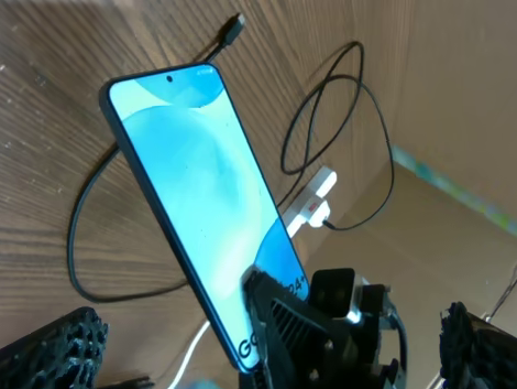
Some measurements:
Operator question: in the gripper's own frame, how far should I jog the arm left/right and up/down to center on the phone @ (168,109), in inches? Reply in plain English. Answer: To line the gripper up with the phone @ (168,109) in its own frame, it should move 2.0 in to the left and 1.4 in up.
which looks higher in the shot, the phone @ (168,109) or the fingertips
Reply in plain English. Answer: The phone @ (168,109) is higher in the shot.
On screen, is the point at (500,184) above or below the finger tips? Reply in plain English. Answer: The point at (500,184) appears above the finger tips in the image.
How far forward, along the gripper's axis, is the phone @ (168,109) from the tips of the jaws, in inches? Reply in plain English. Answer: The phone @ (168,109) lies ahead of the gripper tips, along the gripper axis, by 4.1 in.
